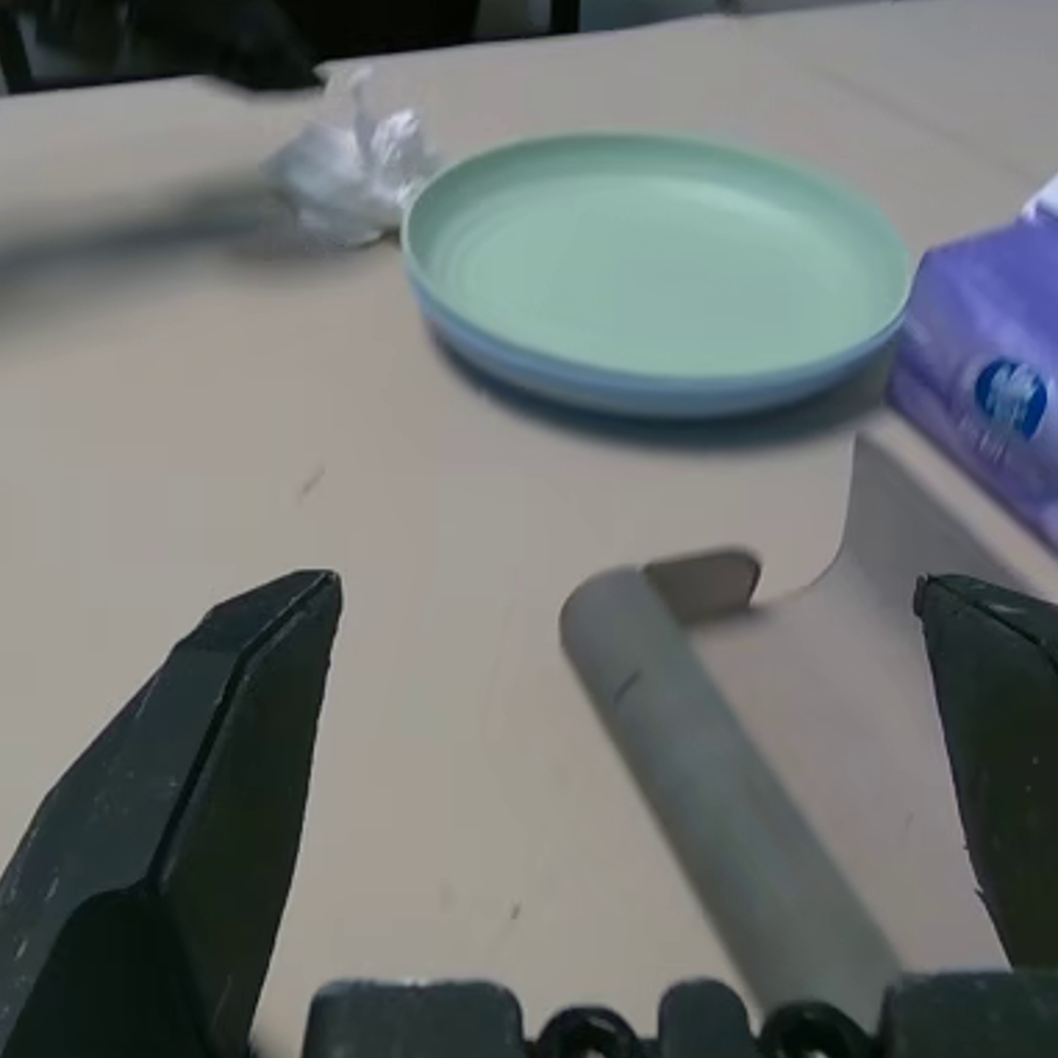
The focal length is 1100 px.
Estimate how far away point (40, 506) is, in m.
0.32
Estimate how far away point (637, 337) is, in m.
0.39
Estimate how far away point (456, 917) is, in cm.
22.1
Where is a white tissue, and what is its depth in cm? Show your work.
Location: (354, 170)
Edges: (302, 222), (409, 109)
Span in pixels = sqrt((409 - 302)^2 + (222 - 109)^2) = 156 px
Physical span ≈ 6.5 cm
Depth = focal length * physical span / span in pixels = 1100 * 6.5 / 156 = 45.8 cm
